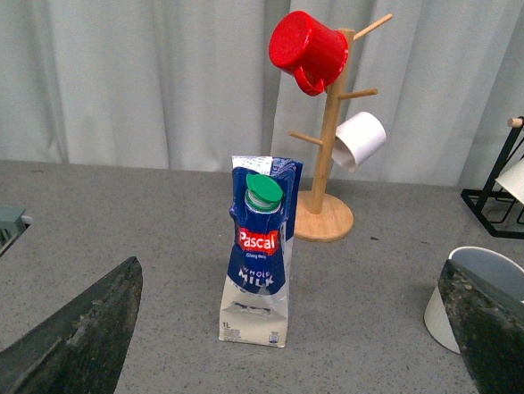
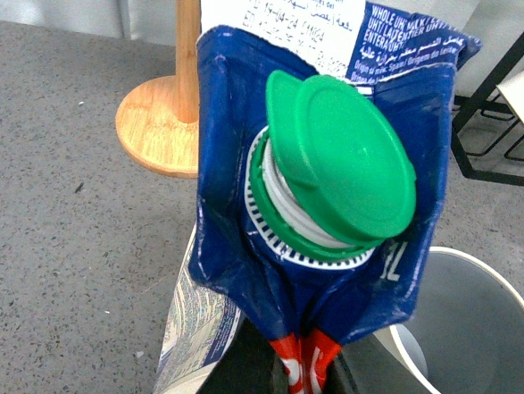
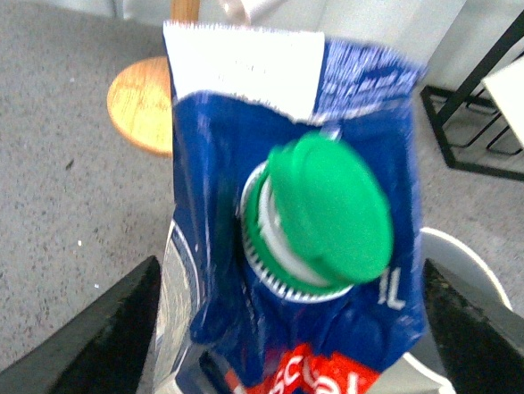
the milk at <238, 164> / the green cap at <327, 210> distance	2.2 centimetres
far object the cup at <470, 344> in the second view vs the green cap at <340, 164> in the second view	The cup
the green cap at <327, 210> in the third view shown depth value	6.0 centimetres
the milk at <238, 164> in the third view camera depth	7.2 centimetres
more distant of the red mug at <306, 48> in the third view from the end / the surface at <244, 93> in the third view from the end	The surface at <244, 93> in the third view from the end
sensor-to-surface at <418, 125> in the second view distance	7.0 centimetres
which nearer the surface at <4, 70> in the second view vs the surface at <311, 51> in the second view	The surface at <311, 51> in the second view
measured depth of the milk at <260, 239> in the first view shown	29.7 centimetres
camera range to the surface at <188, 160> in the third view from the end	71.3 centimetres
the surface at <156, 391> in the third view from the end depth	34.1 centimetres
